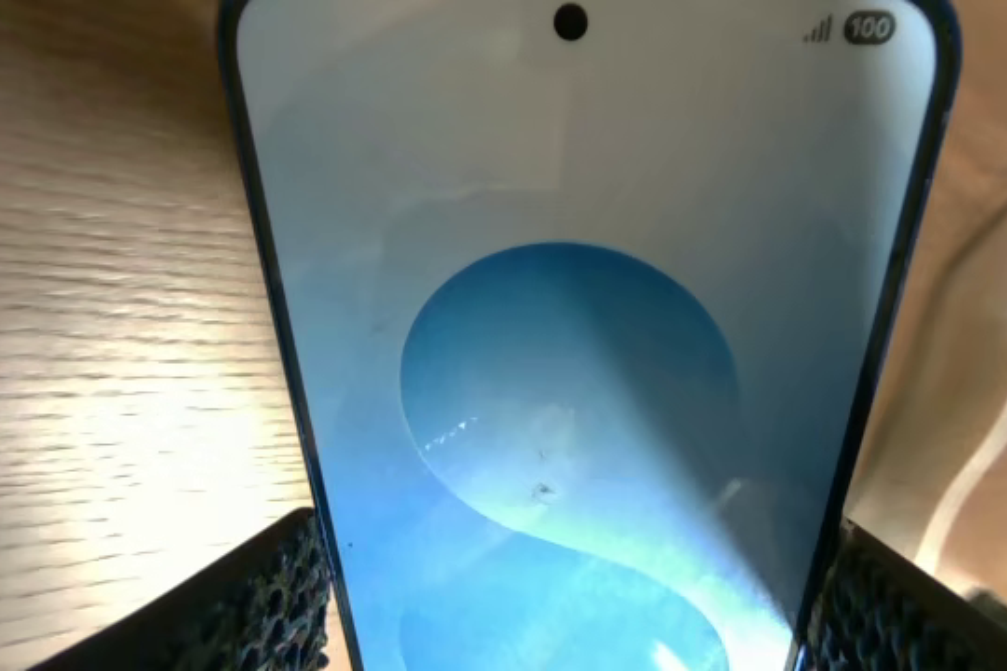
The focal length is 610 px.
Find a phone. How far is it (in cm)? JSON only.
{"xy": [590, 189], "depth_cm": 6.6}
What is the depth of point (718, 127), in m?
0.063
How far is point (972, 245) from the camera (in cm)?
34.4
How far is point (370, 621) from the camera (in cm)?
9.1
